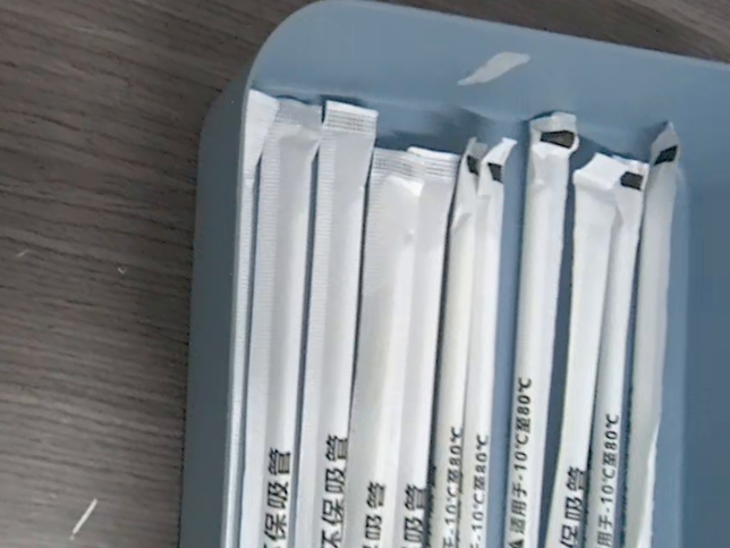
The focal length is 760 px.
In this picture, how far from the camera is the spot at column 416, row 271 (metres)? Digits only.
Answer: 0.223
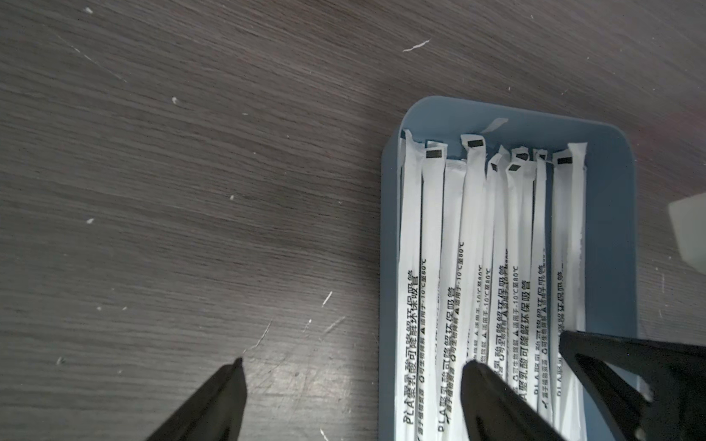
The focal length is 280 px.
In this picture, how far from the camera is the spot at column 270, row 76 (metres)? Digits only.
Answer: 0.174
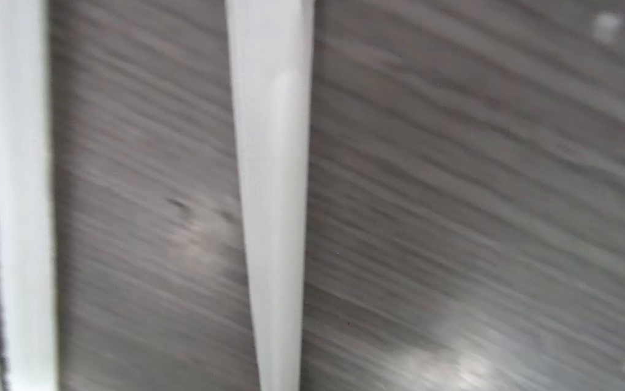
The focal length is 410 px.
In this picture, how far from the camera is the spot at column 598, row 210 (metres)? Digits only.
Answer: 0.074
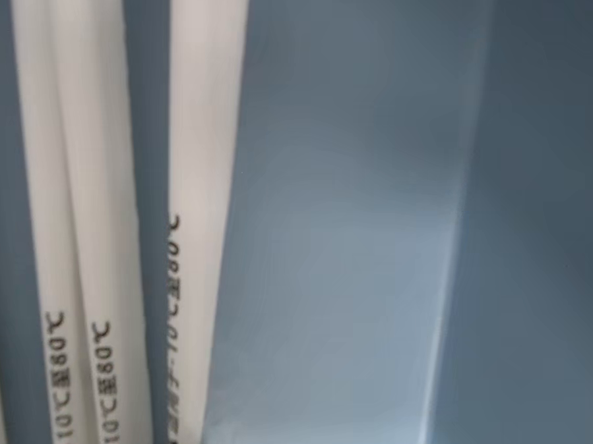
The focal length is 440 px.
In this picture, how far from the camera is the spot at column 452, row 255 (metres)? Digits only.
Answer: 0.109
